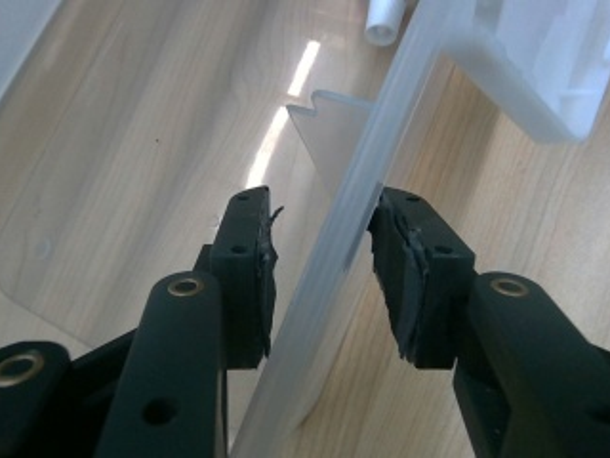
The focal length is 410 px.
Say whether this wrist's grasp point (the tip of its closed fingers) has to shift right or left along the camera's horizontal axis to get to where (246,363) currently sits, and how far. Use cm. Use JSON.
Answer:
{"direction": "left", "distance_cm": 1.9}

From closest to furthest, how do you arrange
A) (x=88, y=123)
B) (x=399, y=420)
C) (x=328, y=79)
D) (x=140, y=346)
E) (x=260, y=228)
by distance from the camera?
(x=140, y=346), (x=260, y=228), (x=399, y=420), (x=328, y=79), (x=88, y=123)

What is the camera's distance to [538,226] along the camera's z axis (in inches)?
6.06

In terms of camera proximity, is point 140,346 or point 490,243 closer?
point 140,346

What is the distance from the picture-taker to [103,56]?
21.4 centimetres

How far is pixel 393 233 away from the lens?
3.69 inches

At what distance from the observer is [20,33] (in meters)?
0.230

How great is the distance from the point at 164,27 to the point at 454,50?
17.5 cm

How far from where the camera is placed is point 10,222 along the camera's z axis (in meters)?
0.201

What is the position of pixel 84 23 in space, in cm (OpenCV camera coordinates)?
(-12.1, -11.3, 22.2)

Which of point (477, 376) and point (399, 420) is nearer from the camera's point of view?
point (477, 376)

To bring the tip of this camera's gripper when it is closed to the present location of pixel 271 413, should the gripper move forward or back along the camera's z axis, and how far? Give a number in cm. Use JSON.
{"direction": "back", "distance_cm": 3.3}

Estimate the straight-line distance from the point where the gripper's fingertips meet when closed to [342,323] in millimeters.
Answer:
55

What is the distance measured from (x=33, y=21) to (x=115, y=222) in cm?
14.0

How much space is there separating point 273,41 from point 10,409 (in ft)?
0.607

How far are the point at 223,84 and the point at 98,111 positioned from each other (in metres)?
0.068

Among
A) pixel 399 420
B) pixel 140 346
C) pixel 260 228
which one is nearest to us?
pixel 140 346

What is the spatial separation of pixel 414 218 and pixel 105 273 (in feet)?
0.488

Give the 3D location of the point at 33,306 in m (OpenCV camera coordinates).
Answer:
(-0.127, 0.036, 0.188)

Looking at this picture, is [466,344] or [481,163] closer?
[466,344]

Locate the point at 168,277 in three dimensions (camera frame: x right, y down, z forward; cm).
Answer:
(-2.6, 0.9, 7.8)

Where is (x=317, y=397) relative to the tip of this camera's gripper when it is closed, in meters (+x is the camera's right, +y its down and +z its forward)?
(-0.003, 0.057, 0.042)

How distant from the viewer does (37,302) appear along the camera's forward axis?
0.617ft

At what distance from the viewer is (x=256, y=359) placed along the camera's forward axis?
0.272 feet

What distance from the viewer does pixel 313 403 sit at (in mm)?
155

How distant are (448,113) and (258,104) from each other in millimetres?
83

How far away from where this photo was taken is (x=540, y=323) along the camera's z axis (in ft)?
0.218
